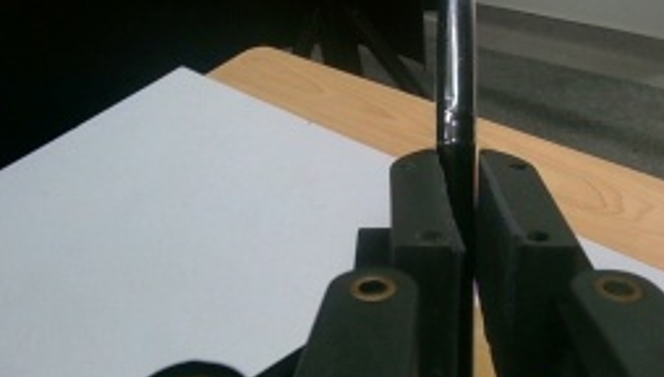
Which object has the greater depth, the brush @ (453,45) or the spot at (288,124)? the spot at (288,124)
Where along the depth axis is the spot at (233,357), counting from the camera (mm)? 338 millimetres
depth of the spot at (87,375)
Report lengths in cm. 35.1 centimetres
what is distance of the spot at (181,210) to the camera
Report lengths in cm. 44.3 centimetres
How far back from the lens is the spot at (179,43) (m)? 1.142 metres
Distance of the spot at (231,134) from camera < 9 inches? no
